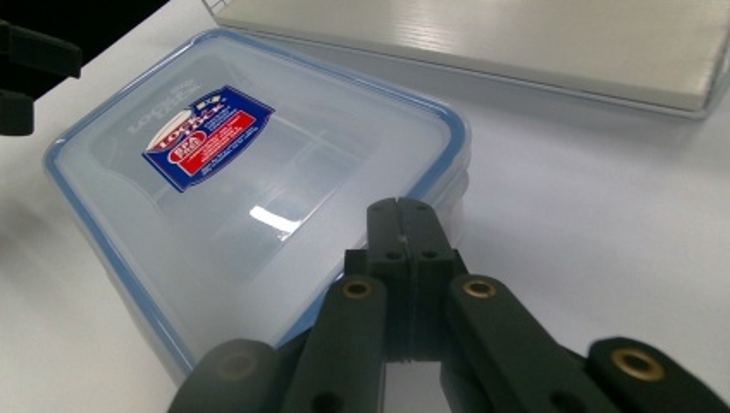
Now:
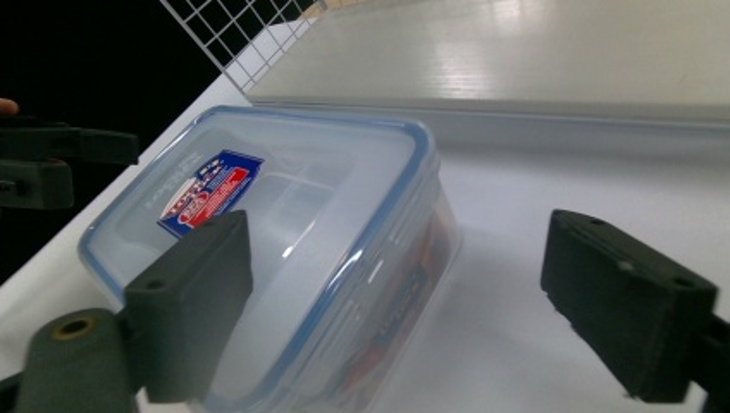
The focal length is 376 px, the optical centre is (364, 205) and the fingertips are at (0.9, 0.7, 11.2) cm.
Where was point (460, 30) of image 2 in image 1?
out of view
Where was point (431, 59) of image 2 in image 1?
[412, 10]
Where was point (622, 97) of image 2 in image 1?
[575, 70]
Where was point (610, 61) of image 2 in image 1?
[570, 37]
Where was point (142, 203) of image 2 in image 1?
[123, 126]
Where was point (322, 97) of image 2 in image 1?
[298, 30]
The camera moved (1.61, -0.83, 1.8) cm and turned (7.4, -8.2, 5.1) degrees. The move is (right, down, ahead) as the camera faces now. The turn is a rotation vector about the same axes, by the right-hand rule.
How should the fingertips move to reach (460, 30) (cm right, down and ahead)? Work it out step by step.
Same point in image 1: out of view, so can't triangulate
Depth ≈ 27.4 cm
Right of the camera ≈ 7.1 cm
Down from the camera ≈ -12.9 cm
From the fingertips = (right, down, depth) - fingertips = (7.1, -12.9, 27.4) - (0.9, 0.7, 11.2) = (6.2, -13.6, 16.2) cm
Would the fingertips close on that exact spot? no
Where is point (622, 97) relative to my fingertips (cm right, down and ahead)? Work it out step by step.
Same point in image 1: (575, 70)
Lens distortion: small
Corrected for the turn = (575, 70) rotated by (-7.4, 8.2, -5.1) degrees = (629, 92)
Disparity in x = 629 - 622 = 7 px, too small to triangulate
Depth ≈ 17.3 cm
Right of the camera ≈ 12.0 cm
Down from the camera ≈ -5.1 cm
From the fingertips = (right, down, depth) - fingertips = (12.0, -5.1, 17.3) - (0.9, 0.7, 11.2) = (11.1, -5.8, 6.1) cm
Would the fingertips close on that exact spot? no
